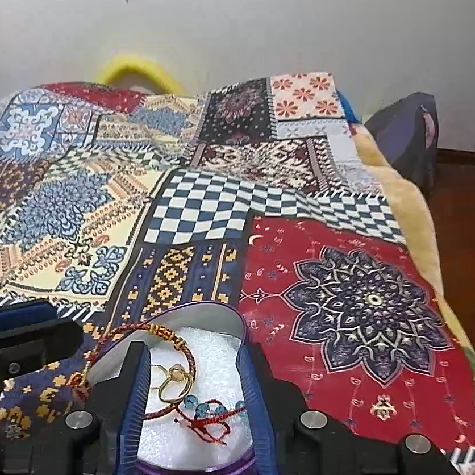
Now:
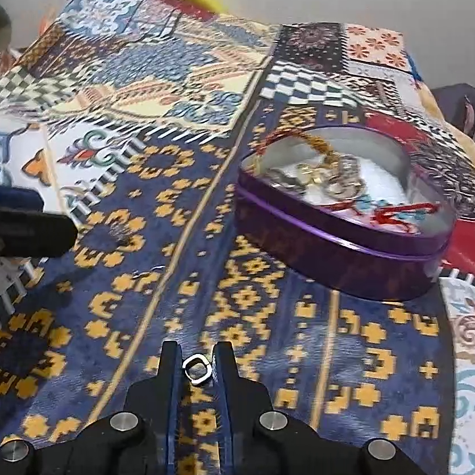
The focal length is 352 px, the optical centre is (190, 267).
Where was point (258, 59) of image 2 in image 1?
[151, 184]
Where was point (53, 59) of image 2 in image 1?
out of view
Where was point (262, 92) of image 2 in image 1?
[146, 236]
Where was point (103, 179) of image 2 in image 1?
hidden
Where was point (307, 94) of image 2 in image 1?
[194, 223]
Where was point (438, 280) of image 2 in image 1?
hidden
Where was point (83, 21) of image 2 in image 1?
[12, 142]
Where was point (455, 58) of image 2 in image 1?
[404, 67]
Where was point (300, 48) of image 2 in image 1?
[227, 119]
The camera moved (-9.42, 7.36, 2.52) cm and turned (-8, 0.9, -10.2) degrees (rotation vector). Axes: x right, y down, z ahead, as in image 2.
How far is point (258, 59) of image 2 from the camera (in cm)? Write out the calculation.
In image 1: (151, 184)
Lens distortion: too large to triangulate
Estimated depth ≈ 31.1 cm
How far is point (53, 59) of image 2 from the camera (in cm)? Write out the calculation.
In image 1: out of view, so can't triangulate
Estimated depth ≈ 45.2 cm
